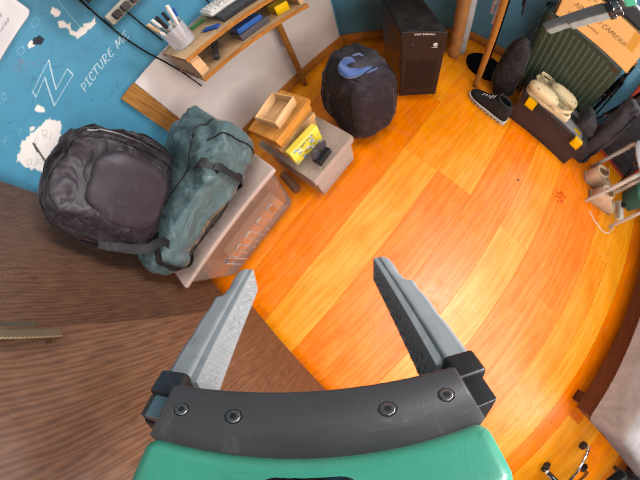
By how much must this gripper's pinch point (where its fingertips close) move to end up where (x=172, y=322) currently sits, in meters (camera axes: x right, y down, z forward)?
(-0.404, 0.205, 0.408)

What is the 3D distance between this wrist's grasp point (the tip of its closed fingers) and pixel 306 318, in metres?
0.914

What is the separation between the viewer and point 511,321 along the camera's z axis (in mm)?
810

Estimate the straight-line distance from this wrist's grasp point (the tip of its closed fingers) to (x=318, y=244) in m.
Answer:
0.896

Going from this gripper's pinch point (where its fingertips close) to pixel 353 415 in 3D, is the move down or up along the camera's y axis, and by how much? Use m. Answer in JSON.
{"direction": "down", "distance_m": 0.016}

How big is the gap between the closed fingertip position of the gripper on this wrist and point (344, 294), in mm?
868

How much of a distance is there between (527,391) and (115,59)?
7.029 ft

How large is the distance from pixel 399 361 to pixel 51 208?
4.156 ft

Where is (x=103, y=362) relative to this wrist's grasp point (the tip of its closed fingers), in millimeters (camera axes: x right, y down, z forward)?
(-416, 214, 139)

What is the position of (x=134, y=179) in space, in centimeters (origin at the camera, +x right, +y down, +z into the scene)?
(-48.6, -15.9, 50.8)

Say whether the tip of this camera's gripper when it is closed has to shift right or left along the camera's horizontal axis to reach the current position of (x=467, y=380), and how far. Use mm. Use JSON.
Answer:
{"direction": "right", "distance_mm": 50}

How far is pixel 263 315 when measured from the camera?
3.510 ft

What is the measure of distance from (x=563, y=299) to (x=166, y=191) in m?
1.667

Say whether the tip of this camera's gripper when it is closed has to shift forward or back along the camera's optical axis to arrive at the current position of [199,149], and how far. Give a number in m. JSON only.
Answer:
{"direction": "forward", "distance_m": 0.435}

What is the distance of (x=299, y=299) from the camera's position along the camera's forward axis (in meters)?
1.044

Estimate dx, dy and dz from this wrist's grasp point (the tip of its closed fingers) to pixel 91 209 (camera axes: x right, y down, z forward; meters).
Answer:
(-0.563, -0.099, 0.258)

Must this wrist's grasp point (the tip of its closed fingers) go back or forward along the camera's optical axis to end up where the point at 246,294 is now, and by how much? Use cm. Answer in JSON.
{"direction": "back", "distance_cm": 2.7}

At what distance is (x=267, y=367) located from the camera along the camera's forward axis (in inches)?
30.16

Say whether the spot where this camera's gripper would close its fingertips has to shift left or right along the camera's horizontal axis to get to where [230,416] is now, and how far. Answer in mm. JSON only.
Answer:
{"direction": "left", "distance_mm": 17}

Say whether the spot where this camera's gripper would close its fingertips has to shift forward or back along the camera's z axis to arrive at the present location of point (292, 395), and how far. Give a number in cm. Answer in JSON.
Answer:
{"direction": "back", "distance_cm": 11.3}
